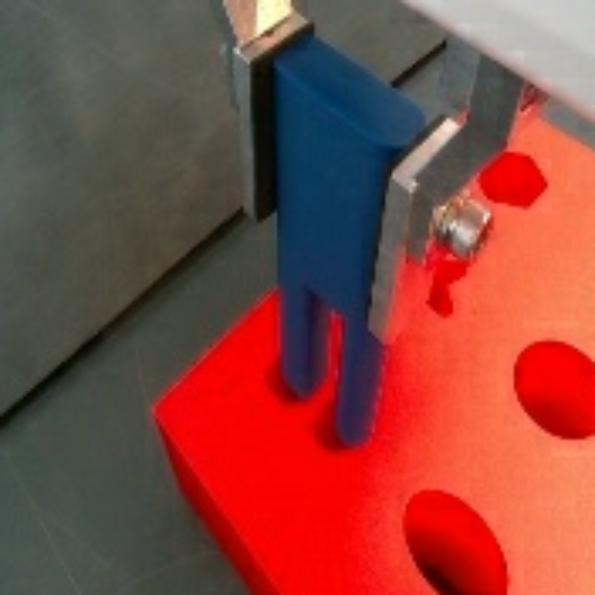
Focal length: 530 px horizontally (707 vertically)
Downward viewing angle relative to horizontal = 46°
